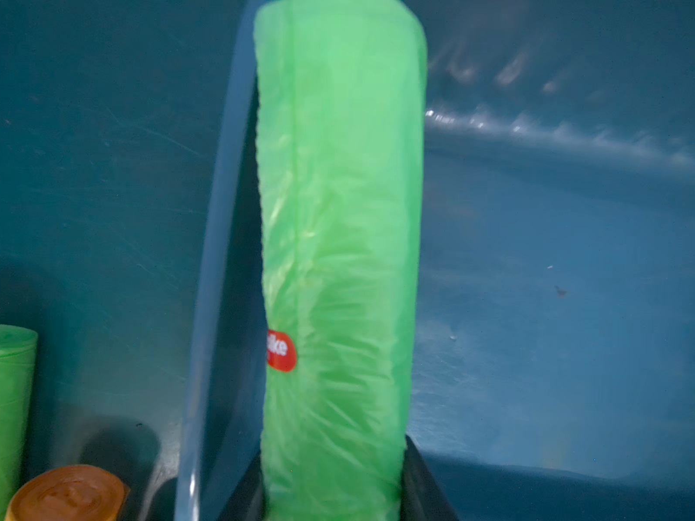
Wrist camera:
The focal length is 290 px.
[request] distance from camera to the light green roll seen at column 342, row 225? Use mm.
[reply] 66
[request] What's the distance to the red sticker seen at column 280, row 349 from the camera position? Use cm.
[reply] 6.6
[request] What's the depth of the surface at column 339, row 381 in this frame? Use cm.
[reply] 6.4
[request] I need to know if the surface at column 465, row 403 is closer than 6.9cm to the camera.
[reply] Nope.
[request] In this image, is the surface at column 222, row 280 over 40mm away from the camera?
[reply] Yep.
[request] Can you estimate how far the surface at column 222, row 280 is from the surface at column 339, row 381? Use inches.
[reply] 1.8
